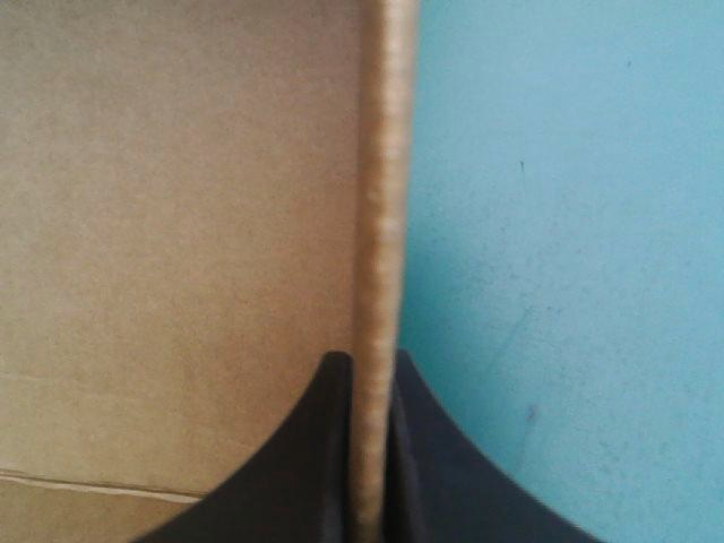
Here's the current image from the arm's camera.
Input: Pick the farther one: point [353, 119] or point [18, 459]. Tell me briefly.
Output: Point [18, 459] is the more distant one.
Input: Please report the distance between the lens and point [542, 77]. I need it in inches. Tell me briefly.
Output: It's about 13.9 in away.
Input: Which sits further from the lens, point [639, 67] or point [232, 252]? Tell me briefly.
Output: Point [639, 67], by depth.
Input: From the viewpoint of this shot, is point [339, 230] under 10 in away?
Output: Yes
Input: Please tell me the depth of point [625, 342] as seen from the camera. I need it in inches. Tell me briefly.
Output: The camera is 12.3 in from point [625, 342].
